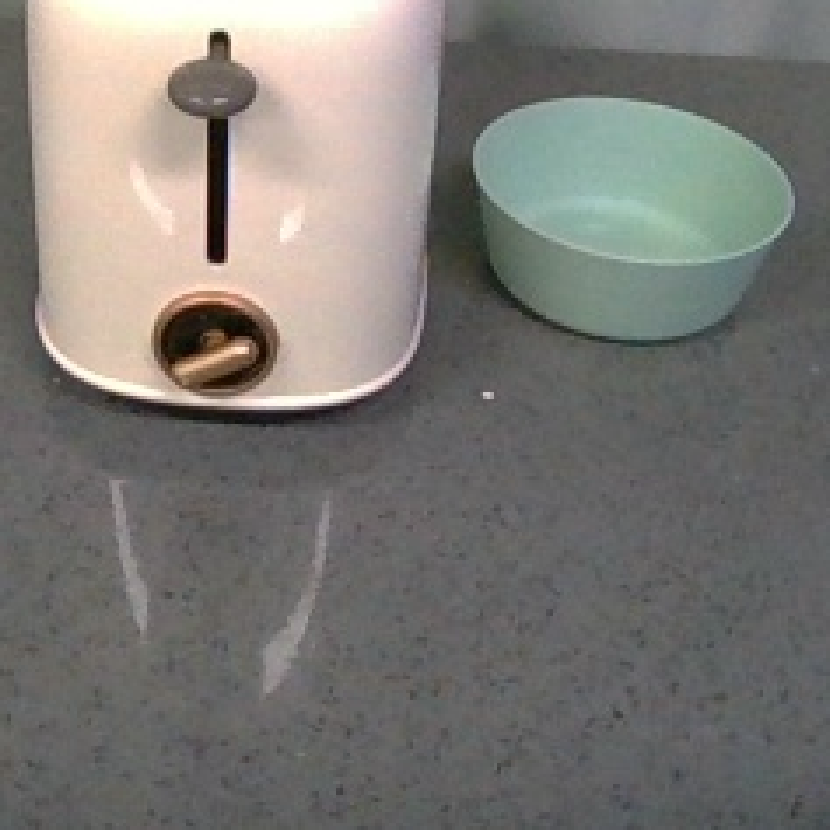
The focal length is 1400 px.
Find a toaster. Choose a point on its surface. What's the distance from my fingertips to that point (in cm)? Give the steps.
Where the fingertips would meet: pixel (359, 510), depth ≈ 10.2 cm
Toaster: pixel (232, 71), depth ≈ 37.2 cm
Ahead = object depth - fingertip depth = 37.2 - 10.2 = 27.0 cm
Right of the fingertips ≈ -1.0 cm
Down from the fingertips ≈ -6.0 cm
Distance = √(ahead² + right² + down²) = √(27.0² + (-1.0)² + (-6.0)²) = 27.7 cm
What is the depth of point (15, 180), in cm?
60.2
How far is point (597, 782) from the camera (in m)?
0.353
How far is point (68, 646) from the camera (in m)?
0.387
